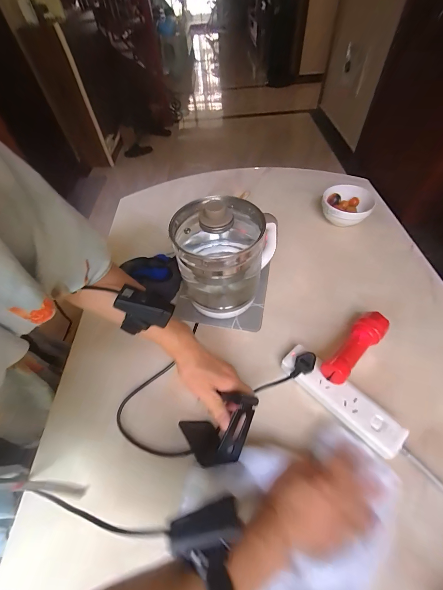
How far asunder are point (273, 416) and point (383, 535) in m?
0.195

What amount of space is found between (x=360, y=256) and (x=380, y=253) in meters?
0.047

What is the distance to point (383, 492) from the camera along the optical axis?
1.159 feet

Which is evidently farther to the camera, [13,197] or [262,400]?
[262,400]

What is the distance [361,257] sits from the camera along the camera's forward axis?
635 mm

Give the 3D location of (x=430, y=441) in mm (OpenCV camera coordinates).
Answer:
(325, 227, 396)

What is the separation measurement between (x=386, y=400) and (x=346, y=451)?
0.137m

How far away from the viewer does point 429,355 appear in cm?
46.9

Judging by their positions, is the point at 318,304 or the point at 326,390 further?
the point at 318,304

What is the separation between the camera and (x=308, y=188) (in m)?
0.796

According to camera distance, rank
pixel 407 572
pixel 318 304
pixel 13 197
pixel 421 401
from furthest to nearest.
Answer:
pixel 318 304, pixel 421 401, pixel 407 572, pixel 13 197

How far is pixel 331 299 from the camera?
1.851 feet

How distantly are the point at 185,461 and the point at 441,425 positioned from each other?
408 millimetres

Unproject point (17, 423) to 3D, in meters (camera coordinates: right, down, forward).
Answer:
(-0.345, 0.218, 0.433)

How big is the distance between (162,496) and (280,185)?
0.852m

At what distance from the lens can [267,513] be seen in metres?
0.296

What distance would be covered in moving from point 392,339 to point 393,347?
0.017 metres

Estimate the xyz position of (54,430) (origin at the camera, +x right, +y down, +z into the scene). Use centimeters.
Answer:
(-29.0, 23.6, 44.3)

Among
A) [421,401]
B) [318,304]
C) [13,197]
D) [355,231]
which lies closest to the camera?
[13,197]

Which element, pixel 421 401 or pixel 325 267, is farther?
pixel 325 267

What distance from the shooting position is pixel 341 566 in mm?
311

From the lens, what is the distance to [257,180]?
0.880 meters

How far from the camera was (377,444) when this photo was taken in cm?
37.6
